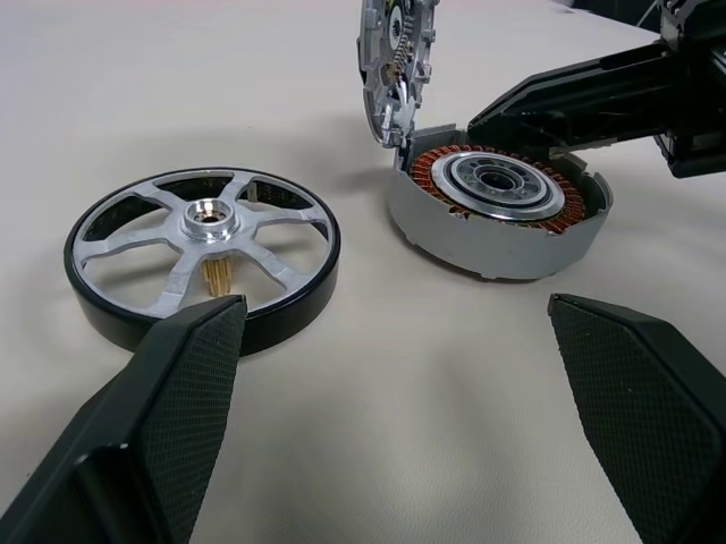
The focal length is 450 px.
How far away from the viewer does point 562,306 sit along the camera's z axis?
3.87 inches

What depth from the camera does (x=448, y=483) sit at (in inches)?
4.73

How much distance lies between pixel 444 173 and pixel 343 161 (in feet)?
0.221

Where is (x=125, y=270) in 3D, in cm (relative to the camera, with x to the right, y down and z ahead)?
(-8.8, -0.3, 16.6)

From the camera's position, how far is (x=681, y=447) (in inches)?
2.45

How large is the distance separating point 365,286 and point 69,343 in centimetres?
10.2

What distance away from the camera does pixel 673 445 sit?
6.4 centimetres

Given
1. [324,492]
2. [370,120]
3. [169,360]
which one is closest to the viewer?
[169,360]

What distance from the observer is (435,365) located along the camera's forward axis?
0.490 feet

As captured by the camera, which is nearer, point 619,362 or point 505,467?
point 619,362

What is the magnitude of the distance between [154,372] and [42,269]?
0.131m

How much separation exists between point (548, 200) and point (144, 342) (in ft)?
0.559

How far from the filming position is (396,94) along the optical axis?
7.29 inches

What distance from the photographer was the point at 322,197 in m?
0.217

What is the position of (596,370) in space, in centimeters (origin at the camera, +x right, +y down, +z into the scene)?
(4.5, 1.7, 8.4)

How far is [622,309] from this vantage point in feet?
0.271

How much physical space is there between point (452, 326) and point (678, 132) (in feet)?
0.373

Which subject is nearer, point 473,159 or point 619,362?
point 619,362

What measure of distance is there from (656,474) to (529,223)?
12.5 cm

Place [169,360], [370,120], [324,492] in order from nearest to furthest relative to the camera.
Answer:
[169,360] → [324,492] → [370,120]

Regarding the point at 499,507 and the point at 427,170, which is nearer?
the point at 499,507

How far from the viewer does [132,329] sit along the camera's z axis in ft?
0.398

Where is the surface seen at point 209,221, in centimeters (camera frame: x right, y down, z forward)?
(-5.0, -1.9, 14.6)
